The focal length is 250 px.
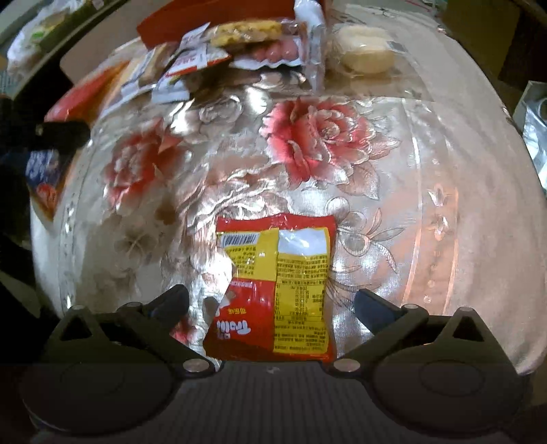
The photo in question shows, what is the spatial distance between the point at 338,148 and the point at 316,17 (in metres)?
0.110

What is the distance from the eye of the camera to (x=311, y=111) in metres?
0.194

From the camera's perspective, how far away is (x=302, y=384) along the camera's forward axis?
5.0 centimetres

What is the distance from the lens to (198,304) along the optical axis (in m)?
0.158

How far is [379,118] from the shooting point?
7.16 inches

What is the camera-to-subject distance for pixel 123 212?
7.75 inches

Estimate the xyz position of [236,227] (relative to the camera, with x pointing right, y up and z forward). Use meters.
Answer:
(-0.024, 0.003, 0.165)

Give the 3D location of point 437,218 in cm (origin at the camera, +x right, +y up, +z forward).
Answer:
(11.0, 0.9, 14.6)

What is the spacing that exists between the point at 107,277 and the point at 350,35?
30.5 cm

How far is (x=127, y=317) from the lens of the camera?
0.075m

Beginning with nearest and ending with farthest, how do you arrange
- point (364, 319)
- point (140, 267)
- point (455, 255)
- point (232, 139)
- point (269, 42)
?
point (364, 319)
point (455, 255)
point (140, 267)
point (232, 139)
point (269, 42)

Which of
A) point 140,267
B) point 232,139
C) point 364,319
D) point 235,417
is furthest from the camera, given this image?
point 232,139

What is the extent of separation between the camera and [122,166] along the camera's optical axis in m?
0.217

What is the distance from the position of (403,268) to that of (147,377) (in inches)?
5.66

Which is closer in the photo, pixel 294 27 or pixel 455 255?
pixel 455 255

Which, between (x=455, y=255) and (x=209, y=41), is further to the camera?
(x=209, y=41)

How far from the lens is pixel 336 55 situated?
0.601 ft

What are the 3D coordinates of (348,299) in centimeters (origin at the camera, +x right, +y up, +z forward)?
(4.4, -4.0, 14.2)

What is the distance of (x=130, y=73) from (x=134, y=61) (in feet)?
0.156

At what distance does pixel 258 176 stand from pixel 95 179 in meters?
0.186

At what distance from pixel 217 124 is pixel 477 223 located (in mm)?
225

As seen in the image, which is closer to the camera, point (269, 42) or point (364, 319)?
point (364, 319)

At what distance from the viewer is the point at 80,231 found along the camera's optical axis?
0.672ft
